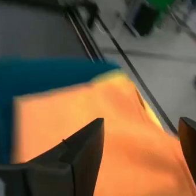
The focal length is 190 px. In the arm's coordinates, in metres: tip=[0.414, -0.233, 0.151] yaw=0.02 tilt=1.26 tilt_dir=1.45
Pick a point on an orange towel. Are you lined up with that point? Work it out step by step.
Orange towel: pixel (110, 139)
Where the gripper would land if lowered vertically: (99, 178)
Gap right in the picture ≈ 0.006 m
Gap up in the picture ≈ 0.038 m
Picture right, in the arm's axes = (cos(yaw), sin(yaw)) = (cos(0.02), sin(0.02)) = (1.000, 0.020)
Picture up, in the arm's axes = (-sin(yaw), cos(yaw)) = (-0.020, 1.000)
Move = gap right × picture right + gap up × picture up = 0.006 × (1.000, 0.020) + 0.038 × (-0.020, 1.000) = (0.005, 0.038) m
Goal = tip + move = (0.414, -0.233) + (0.005, 0.038) = (0.419, -0.195) m
Distance to move = √(0.005² + 0.038²) = 0.038 m
Lined up (within 0.02 m)? 0.038 ≥ 0.02, so no
